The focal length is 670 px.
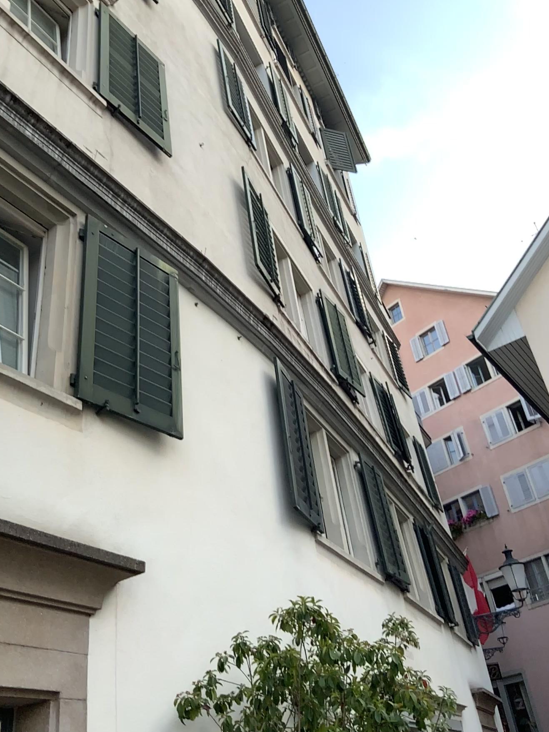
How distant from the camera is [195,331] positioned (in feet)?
16.0

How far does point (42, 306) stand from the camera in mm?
3829

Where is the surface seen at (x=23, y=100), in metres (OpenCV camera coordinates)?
(-1.55, -1.64, 4.17)

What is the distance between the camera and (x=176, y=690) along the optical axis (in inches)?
130

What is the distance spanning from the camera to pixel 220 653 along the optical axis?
3704 mm

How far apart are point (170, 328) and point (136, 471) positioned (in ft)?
3.74

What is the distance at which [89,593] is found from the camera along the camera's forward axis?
302cm

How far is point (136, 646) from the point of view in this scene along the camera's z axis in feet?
10.5

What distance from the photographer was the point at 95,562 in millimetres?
3050

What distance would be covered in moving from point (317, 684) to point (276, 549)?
1863 mm

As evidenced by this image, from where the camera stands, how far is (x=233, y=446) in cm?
478

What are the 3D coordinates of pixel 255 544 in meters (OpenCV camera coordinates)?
(-0.14, 1.23, 4.61)

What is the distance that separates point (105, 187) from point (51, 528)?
2.36m

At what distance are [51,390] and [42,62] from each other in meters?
2.52

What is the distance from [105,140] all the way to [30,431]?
2.58m

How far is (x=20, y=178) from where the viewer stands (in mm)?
3939

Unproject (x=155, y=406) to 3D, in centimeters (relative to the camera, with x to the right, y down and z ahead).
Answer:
(-70, 24, 395)
